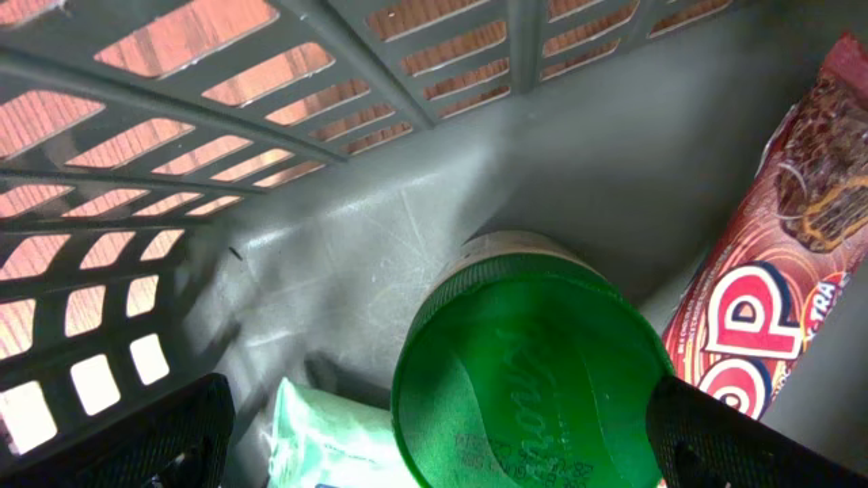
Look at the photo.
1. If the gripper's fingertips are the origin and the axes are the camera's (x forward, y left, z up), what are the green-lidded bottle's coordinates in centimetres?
(0.3, -2.3, 0.7)
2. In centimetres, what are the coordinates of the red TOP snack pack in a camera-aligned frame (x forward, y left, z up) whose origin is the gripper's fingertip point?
(5.5, -11.4, 1.7)
